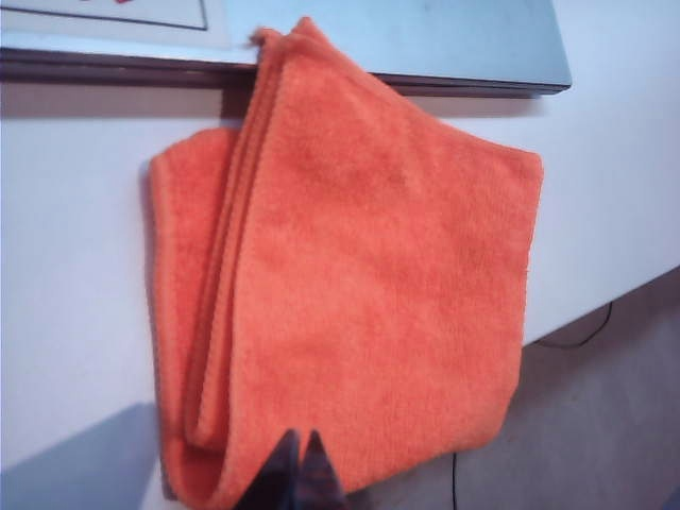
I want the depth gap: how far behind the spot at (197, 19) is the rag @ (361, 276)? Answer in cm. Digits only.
3.1
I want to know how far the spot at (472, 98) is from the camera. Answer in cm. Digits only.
27.0
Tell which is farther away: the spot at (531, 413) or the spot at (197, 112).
spot at (531, 413)
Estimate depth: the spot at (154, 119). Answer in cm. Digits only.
16.5
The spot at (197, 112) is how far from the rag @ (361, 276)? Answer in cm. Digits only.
8.7
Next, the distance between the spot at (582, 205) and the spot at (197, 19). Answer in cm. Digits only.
26.2
